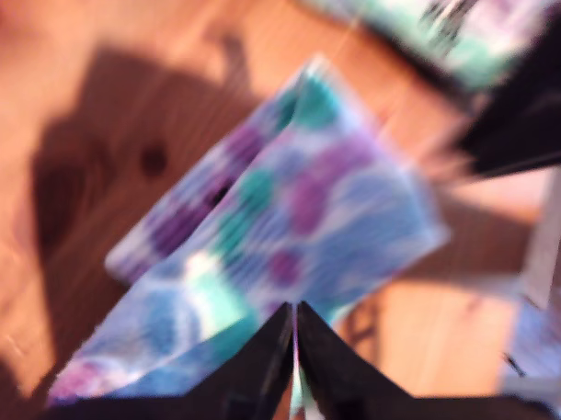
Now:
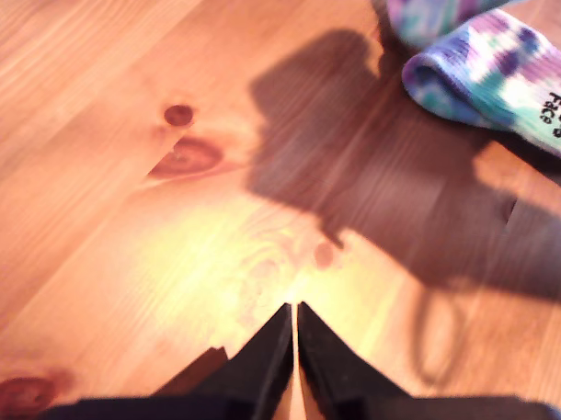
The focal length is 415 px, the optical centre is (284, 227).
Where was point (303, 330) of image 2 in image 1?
on the gripper
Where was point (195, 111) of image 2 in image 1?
out of view
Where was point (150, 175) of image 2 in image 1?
out of view
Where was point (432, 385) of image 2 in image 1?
hidden
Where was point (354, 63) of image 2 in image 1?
out of view
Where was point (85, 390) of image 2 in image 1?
out of view
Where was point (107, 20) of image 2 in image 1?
out of view
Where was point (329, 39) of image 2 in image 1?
out of view
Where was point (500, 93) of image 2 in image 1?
out of view
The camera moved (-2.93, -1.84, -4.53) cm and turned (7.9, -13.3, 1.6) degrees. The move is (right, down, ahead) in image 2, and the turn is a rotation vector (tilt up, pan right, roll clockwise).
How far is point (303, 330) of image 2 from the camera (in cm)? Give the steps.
In image 1: it moves with the camera, so can't triangulate
Depth ~ 11.0 cm
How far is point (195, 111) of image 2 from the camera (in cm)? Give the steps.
In image 1: out of view, so can't triangulate
Depth ~ 23.3 cm
